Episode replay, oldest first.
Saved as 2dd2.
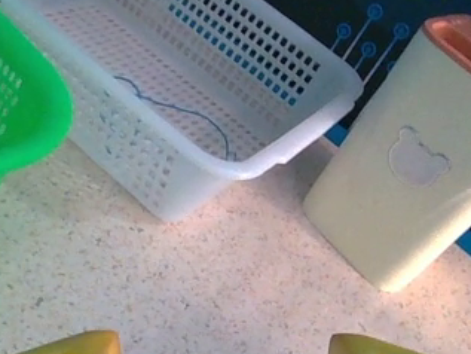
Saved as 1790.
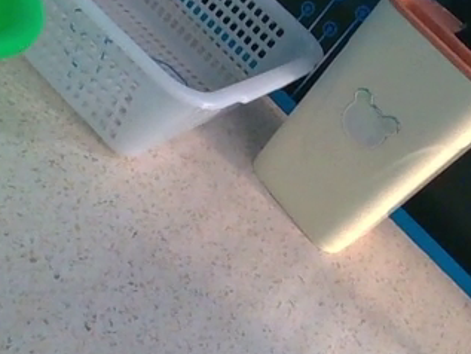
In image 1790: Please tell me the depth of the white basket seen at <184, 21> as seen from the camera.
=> Its depth is about 61.2 centimetres.
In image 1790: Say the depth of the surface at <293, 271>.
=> I'd say 48.7 centimetres.
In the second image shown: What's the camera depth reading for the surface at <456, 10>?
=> Its depth is about 61.4 centimetres.
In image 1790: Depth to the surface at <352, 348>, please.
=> Close to 46.6 centimetres.
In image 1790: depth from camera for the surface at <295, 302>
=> Depth: 46.2 centimetres.
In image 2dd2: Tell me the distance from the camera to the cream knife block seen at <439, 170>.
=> I'd estimate 44.6 centimetres.
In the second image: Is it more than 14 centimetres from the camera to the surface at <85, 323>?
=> Yes
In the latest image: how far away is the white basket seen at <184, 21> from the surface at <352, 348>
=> Close to 36.6 centimetres.
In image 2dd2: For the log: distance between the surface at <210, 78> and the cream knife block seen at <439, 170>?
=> Looks like 26.6 centimetres.
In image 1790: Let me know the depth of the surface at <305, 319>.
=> Approximately 45.6 centimetres.
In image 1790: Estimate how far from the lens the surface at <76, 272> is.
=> 36.1 centimetres, roughly.
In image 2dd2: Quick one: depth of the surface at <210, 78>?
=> Somewhere near 61.3 centimetres.
